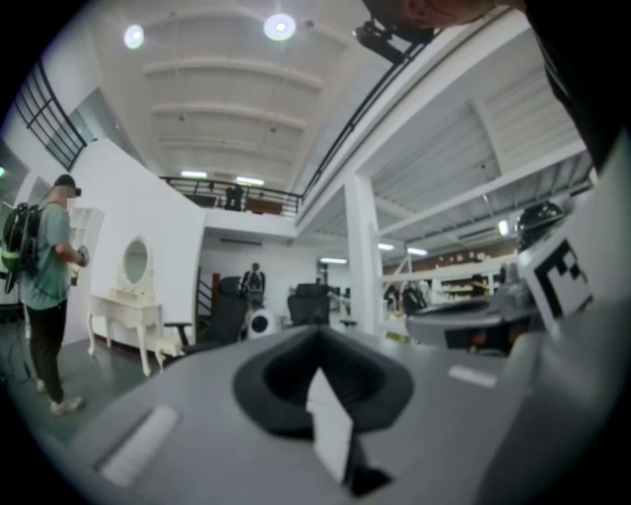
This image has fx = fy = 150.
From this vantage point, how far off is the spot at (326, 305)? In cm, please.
165 cm.

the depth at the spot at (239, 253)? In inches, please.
154 in.

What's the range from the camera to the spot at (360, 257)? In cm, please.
136 cm.

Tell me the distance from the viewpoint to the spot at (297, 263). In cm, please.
460 cm.

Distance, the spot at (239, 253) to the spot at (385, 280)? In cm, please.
389 cm.

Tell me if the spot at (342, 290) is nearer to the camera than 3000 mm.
No.

